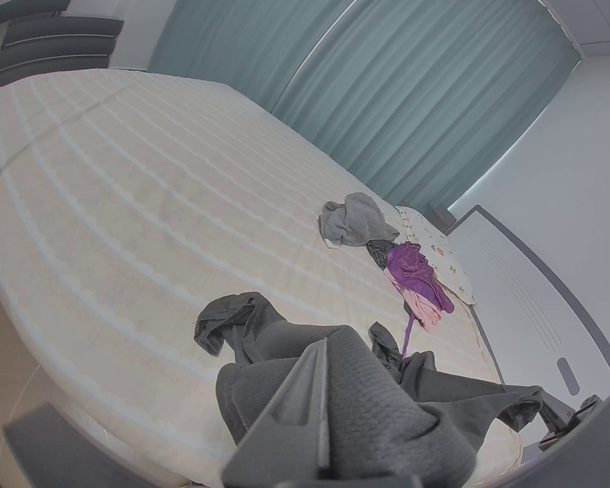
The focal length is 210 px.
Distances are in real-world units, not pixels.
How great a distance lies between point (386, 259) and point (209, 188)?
0.528 meters

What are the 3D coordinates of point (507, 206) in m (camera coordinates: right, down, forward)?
(1.290, -0.241, 0.920)

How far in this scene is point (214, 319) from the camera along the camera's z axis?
0.225 meters

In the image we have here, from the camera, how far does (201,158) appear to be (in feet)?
1.508

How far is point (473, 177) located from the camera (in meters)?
1.334

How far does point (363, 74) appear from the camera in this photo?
3.888ft

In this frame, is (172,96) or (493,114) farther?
(493,114)

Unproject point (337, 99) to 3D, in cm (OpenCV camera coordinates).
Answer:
(21.7, -109.1, 133.8)

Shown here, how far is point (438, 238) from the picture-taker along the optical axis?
1108mm

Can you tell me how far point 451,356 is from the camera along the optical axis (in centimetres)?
47.5

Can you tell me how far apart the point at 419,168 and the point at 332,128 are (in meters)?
0.775

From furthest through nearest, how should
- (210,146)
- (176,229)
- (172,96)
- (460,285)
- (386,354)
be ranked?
(460,285), (172,96), (210,146), (386,354), (176,229)

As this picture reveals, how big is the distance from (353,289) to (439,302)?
1.084ft

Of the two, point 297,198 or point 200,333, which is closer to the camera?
point 200,333

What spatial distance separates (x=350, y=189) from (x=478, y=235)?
2.976 ft

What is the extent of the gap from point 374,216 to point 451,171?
1.364 m

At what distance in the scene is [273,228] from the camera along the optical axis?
0.441m

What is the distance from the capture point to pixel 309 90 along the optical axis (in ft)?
4.413

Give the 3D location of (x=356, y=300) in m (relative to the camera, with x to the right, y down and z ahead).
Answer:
(0.112, 0.126, 0.431)

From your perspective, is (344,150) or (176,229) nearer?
(176,229)

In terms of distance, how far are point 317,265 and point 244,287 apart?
7.08 inches

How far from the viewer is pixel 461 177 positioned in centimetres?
137.1

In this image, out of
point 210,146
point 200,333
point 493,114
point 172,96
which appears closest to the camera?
point 200,333
